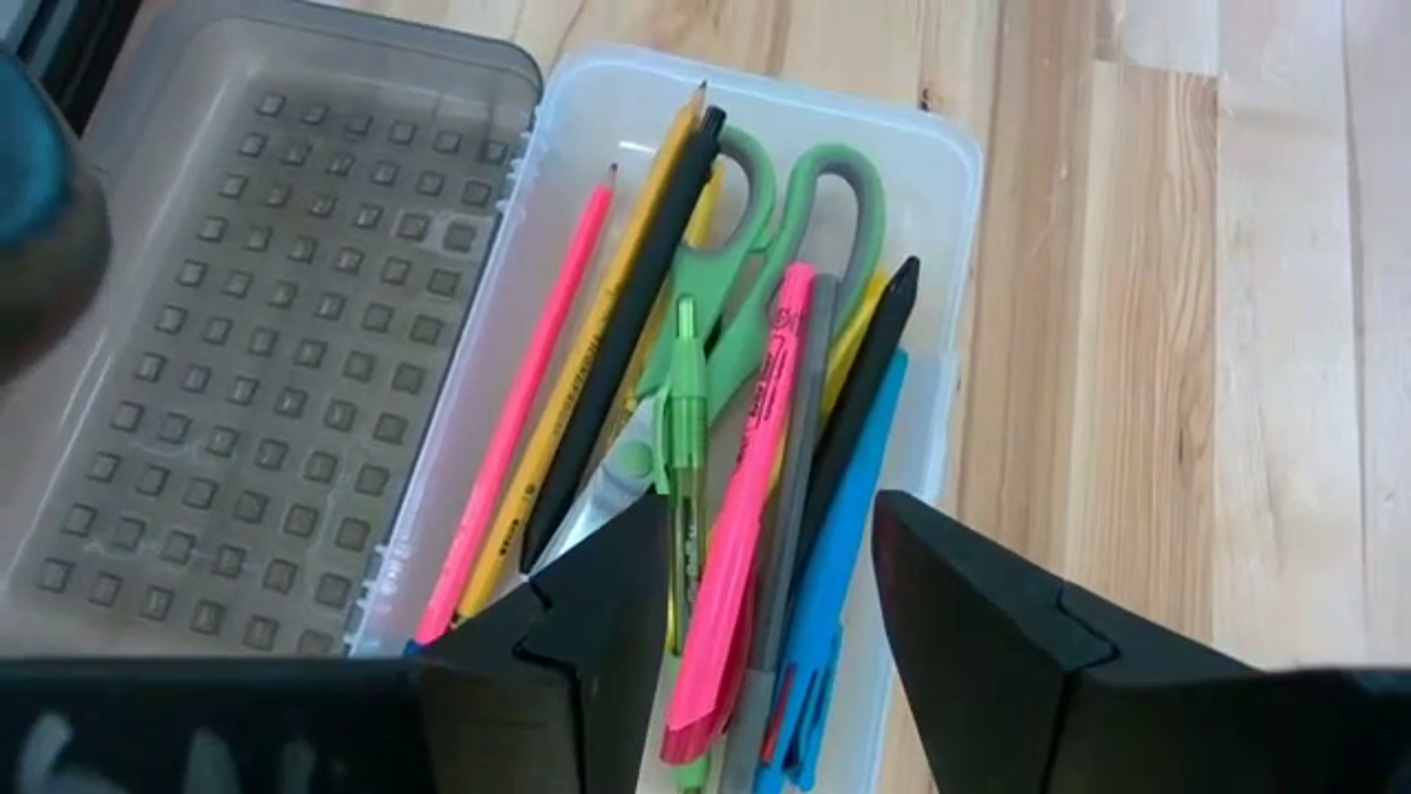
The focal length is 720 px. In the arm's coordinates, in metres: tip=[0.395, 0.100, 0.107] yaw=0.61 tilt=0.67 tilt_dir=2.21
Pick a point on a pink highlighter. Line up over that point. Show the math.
Pink highlighter: pixel (717, 638)
Spot straight below the gripper: (758, 576)
Offset right in the image: about -0.010 m
Offset up in the image: about -0.015 m
Image right, in the arm's axes = (cos(yaw), sin(yaw)) = (cos(0.61), sin(0.61)) = (0.820, 0.573)
Image up, in the arm's axes = (-sin(yaw), cos(yaw)) = (-0.573, 0.820)
Move = offset right * image right + offset up * image up = -0.010 * (0.820, 0.573) + (-0.015) * (-0.573, 0.820) = (0.000, -0.018) m
Target = tip + move = (0.395, 0.100) + (0.000, -0.018) = (0.395, 0.082) m
Length of the move = sqrt(0.000^2 + (-0.018)^2) = 0.018 m
Lined up already (within 0.02 m)? 0.018 < 0.02, so yes
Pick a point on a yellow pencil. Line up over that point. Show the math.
Yellow pencil: pixel (521, 492)
Spot straight below the gripper: (758, 576)
Offset right in the image: about -0.067 m
Offset up in the image: about 0.025 m
Image right, in the arm's axes = (cos(yaw), sin(yaw)) = (cos(0.61), sin(0.61)) = (0.820, 0.573)
Image up, in the arm's axes = (-sin(yaw), cos(yaw)) = (-0.573, 0.820)
Move = offset right * image right + offset up * image up = -0.067 * (0.820, 0.573) + 0.025 * (-0.573, 0.820) = (-0.069, -0.018) m
Target = tip + move = (0.395, 0.100) + (-0.069, -0.018) = (0.326, 0.082) m
Length of the move = sqrt((-0.069)^2 + (-0.018)^2) = 0.071 m
Lined up already (within 0.02 m)? 0.071 >= 0.02, so no
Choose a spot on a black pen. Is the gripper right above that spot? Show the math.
Black pen: pixel (702, 146)
Spot straight below the gripper: (758, 576)
Offset right in the image: about -0.015 m
Offset up in the image: about 0.124 m
Image right, in the arm's axes = (cos(yaw), sin(yaw)) = (cos(0.61), sin(0.61)) = (0.820, 0.573)
Image up, in the arm's axes = (-sin(yaw), cos(yaw)) = (-0.573, 0.820)
Move = offset right * image right + offset up * image up = -0.015 * (0.820, 0.573) + 0.124 * (-0.573, 0.820) = (-0.083, 0.093) m
Target = tip + move = (0.395, 0.100) + (-0.083, 0.093) = (0.312, 0.193) m
Length of the move = sqrt((-0.083)^2 + 0.093^2) = 0.125 m
Lined up (within 0.02 m)? 0.125 >= 0.02, so no
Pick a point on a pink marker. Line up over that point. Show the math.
Pink marker: pixel (468, 541)
Spot straight below the gripper: (758, 576)
Offset right in the image: about -0.081 m
Offset up in the image: about 0.011 m
Image right, in the arm's axes = (cos(yaw), sin(yaw)) = (cos(0.61), sin(0.61)) = (0.820, 0.573)
Image up, in the arm's axes = (-sin(yaw), cos(yaw)) = (-0.573, 0.820)
Move = offset right * image right + offset up * image up = -0.081 * (0.820, 0.573) + 0.011 * (-0.573, 0.820) = (-0.073, -0.037) m
Target = tip + move = (0.395, 0.100) + (-0.073, -0.037) = (0.322, 0.063) m
Length of the move = sqrt((-0.073)^2 + (-0.037)^2) = 0.082 m
Lined up already (within 0.02 m)? 0.082 >= 0.02, so no
